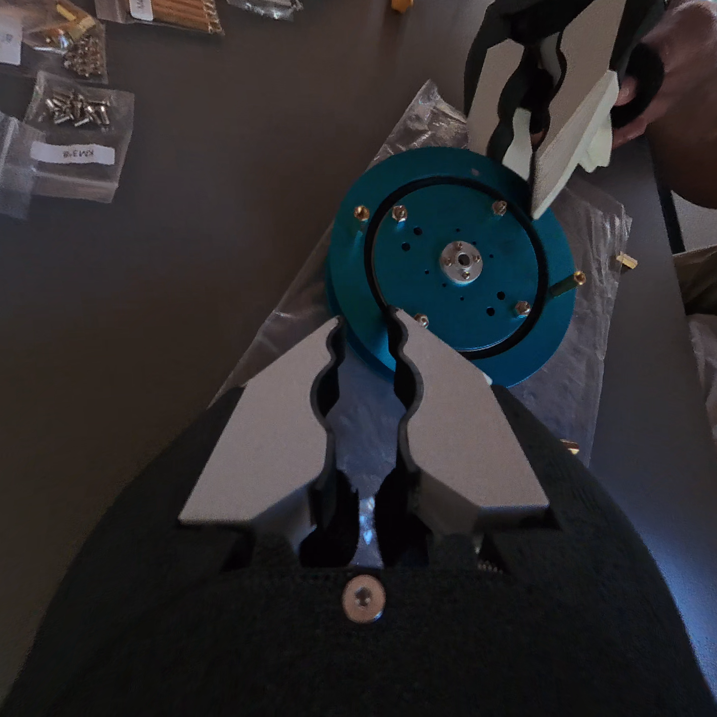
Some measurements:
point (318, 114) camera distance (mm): 206
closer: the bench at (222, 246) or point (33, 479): point (33, 479)
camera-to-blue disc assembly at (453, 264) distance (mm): 159
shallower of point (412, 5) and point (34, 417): point (34, 417)
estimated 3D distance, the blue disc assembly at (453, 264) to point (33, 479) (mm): 174
